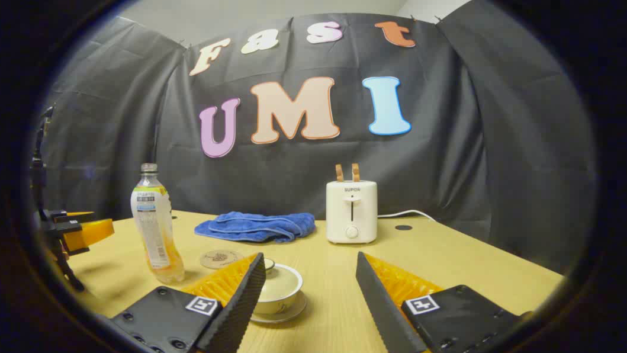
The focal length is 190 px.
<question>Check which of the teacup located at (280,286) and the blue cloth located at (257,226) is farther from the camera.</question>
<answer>blue cloth</answer>
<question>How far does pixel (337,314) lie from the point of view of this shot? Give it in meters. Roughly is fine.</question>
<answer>0.17</answer>
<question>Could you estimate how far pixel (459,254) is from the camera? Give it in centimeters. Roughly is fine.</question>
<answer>27</answer>
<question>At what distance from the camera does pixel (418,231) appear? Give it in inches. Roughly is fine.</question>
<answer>19</answer>
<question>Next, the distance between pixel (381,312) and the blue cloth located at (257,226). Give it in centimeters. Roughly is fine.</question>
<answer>44</answer>
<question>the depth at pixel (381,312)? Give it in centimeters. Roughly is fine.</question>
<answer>7</answer>
